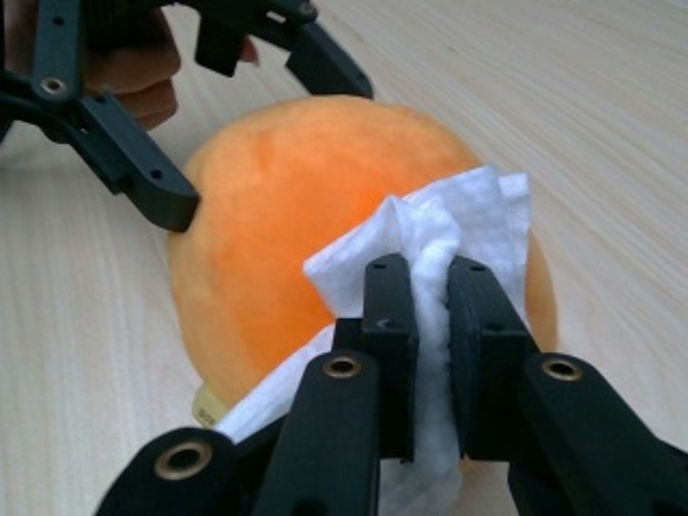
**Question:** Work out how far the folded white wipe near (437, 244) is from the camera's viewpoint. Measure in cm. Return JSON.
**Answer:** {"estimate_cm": 10.8}

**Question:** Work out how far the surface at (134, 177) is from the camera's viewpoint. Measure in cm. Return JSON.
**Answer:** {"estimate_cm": 13.4}

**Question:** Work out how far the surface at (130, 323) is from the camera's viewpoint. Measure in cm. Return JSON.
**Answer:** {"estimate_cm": 22.4}

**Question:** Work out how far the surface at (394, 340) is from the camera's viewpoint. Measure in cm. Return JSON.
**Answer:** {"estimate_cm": 7.1}

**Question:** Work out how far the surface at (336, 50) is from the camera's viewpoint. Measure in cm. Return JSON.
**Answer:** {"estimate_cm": 18.5}

